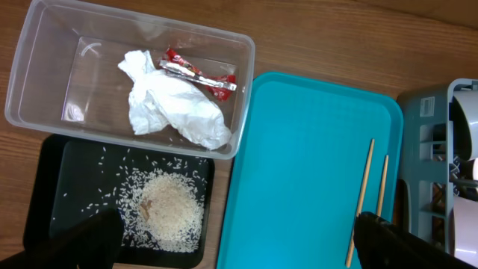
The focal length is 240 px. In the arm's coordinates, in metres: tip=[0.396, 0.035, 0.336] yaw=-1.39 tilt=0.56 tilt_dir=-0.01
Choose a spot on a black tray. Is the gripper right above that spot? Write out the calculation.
Black tray: pixel (70, 175)
Going straight down, the gripper lands at: (216, 171)
Offset right in the picture ≈ -0.247 m
Offset up in the picture ≈ -0.009 m
Picture right, in the arm's axes = (cos(yaw), sin(yaw)) = (cos(-1.39), sin(-1.39)) = (0.180, -0.984)
Picture up, in the arm's axes = (-sin(yaw), cos(yaw)) = (0.984, 0.180)
Move = offset right · picture right + offset up · picture up = -0.247 · (0.180, -0.984) + (-0.009) · (0.984, 0.180) = (-0.053, 0.241) m
Goal = tip + move = (0.396, 0.035) + (-0.053, 0.241) = (0.343, 0.276) m
Distance to move = √((-0.053)² + 0.241²) = 0.247 m
Lined up (within 0.02 m)? 0.247 ≥ 0.02, so no
